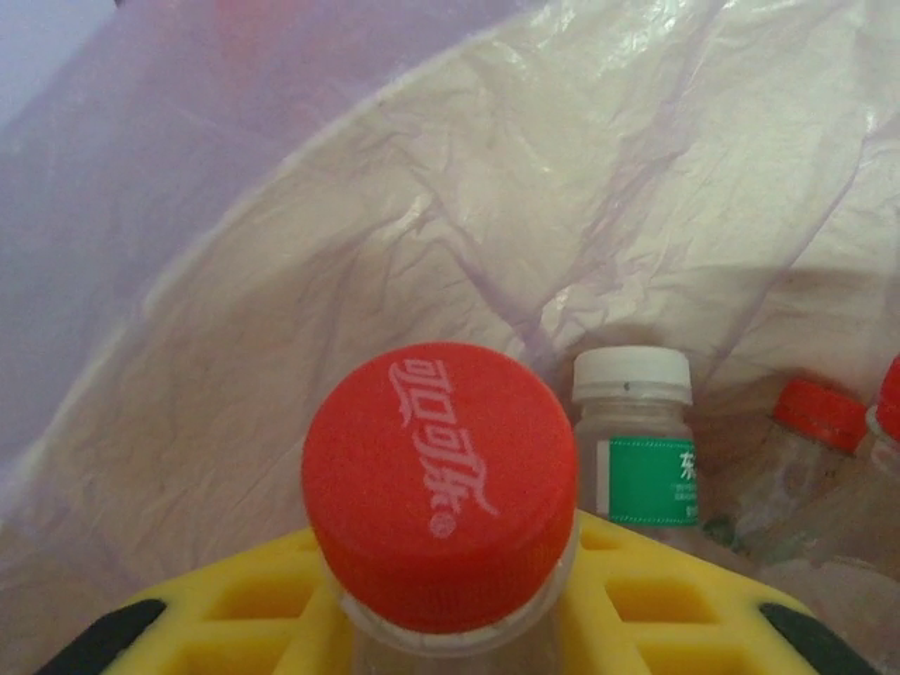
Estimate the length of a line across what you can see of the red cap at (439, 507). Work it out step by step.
True size ≈ 3.4 cm
Edges: (439, 343), (439, 633)
Size in the image = 633 - 343 = 290 px
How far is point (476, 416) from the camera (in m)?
0.063
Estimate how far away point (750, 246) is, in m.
0.207
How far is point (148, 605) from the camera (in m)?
0.065
